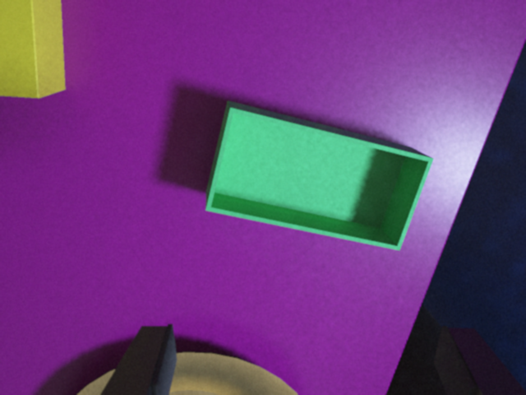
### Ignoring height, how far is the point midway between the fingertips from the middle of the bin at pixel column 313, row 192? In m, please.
0.03

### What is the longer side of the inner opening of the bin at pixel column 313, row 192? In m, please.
0.10

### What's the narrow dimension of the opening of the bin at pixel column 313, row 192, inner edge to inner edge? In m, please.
0.04

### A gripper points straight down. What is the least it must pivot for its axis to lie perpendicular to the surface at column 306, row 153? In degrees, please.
0

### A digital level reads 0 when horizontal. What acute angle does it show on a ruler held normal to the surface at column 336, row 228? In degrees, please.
0

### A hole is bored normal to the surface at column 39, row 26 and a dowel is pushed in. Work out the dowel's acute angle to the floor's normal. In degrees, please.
90

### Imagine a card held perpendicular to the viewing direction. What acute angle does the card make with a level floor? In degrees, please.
19

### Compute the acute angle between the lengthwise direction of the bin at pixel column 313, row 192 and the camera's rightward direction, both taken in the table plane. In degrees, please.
15

